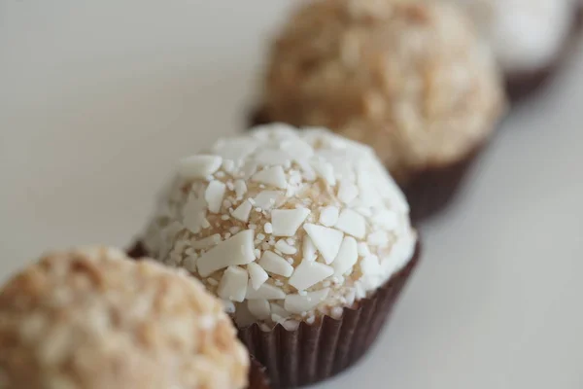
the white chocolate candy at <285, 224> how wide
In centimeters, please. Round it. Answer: I'd say 3cm.
